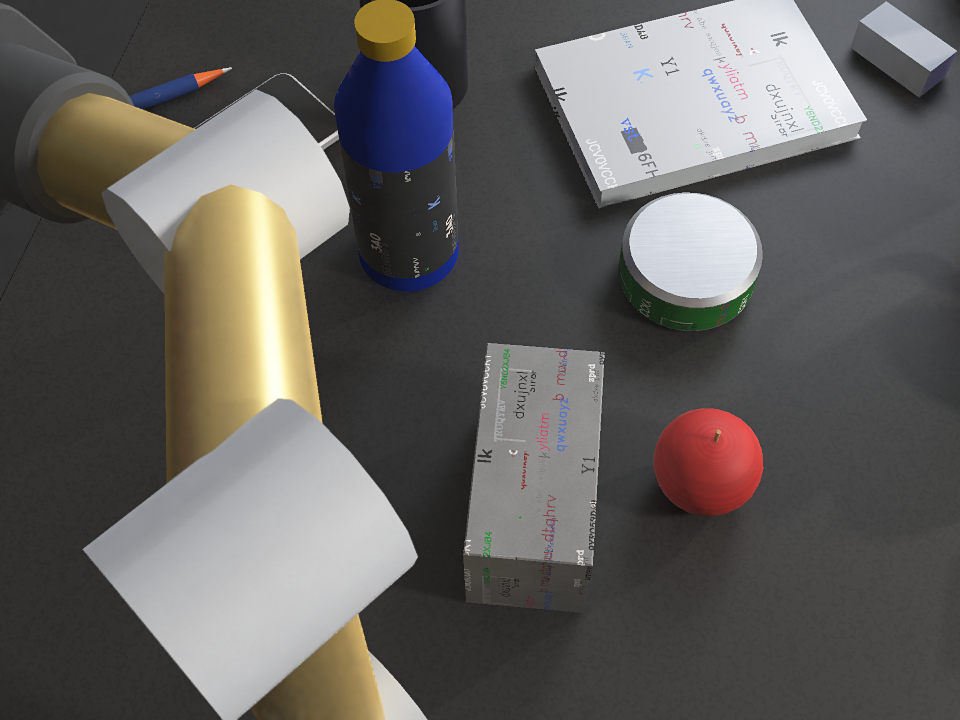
**Question:** Does the box @ (534, 478) sit beyond the 10 inches mark from the camera?
A) Yes
B) No
**Answer:** A

**Question:** Does pixel (383, 428) sit beyond the 50 inches mark from the camera?
A) No
B) Yes
**Answer:** A

**Question:** Does the bottle @ (398, 153) sit beyond the 20 inches mark from the camera?
A) Yes
B) No
**Answer:** A

**Question:** Does the block @ (903, 49) sit beyond the 20 inches mark from the camera?
A) No
B) Yes
**Answer:** B

**Question:** Does the can @ (689, 261) sit beyond the 21 inches mark from the camera?
A) Yes
B) No
**Answer:** A

**Question:** Does pixel (470, 85) sit beyond the 10 inches mark from the camera?
A) Yes
B) No
**Answer:** A

**Question:** Determine the distance from the bottle @ (398, 153) to pixel (470, 85).
A) 5.2 inches
B) 8.7 inches
C) 3.2 inches
D) 1.9 inches
**Answer:** B

